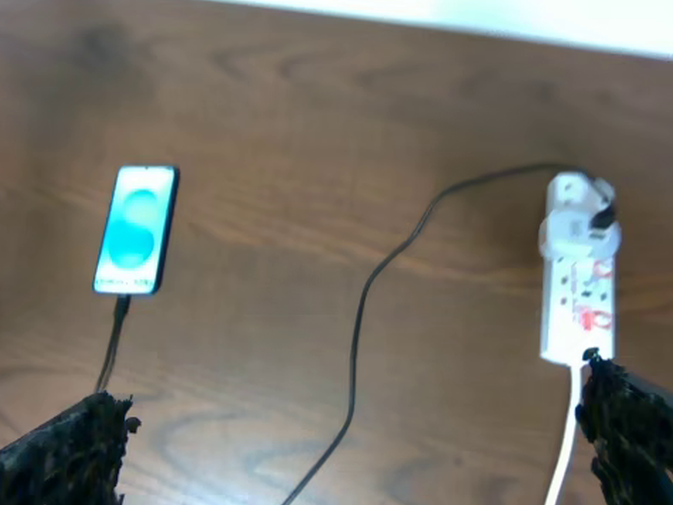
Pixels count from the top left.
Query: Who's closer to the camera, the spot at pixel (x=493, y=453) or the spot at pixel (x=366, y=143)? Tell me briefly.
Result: The spot at pixel (x=493, y=453), I think.
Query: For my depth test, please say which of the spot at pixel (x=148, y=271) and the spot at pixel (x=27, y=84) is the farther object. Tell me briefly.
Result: The spot at pixel (x=27, y=84) is the farther one.
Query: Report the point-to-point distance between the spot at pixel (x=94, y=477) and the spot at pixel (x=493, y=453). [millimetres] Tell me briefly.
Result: Close to 439 mm.
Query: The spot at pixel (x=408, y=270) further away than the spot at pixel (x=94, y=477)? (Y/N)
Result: Y
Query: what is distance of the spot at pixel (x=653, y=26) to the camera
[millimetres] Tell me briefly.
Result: Estimated at 549 mm.
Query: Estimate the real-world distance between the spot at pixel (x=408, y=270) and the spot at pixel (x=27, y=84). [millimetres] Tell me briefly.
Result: 567 mm or so.
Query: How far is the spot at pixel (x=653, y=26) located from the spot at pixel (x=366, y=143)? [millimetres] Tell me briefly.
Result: 374 mm or so.
